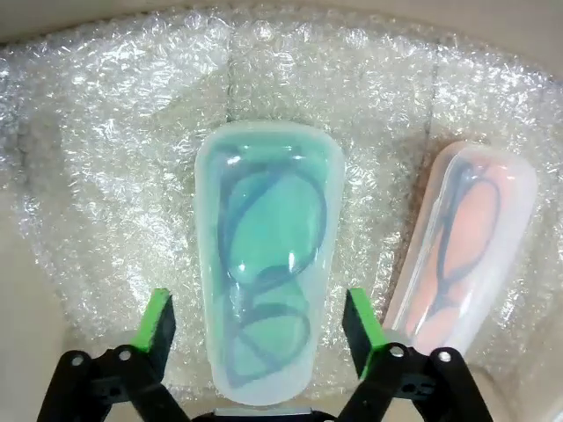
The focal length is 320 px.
Checking: how far is the mint green case located at <268, 256> from my camera right now in centimetres?
13.7 centimeters
Checking: how far is the pale pink case located at <465, 247> from my camera right now in centimetres?
14.5 centimeters
Checking: how far is the spot at pixel <171, 64> from my camera right now in centimetres?
11.7 centimeters
Checking: how far is the spot at pixel <269, 25> from my camera right now in centimetres?
11.0 centimeters
Checking: how far is the spot at pixel <216, 243> from my camera right now in centimetres?
13.5 centimeters
Checking: how far is the spot at pixel <345, 97> from my camera right now in centimetres?
12.8 centimeters
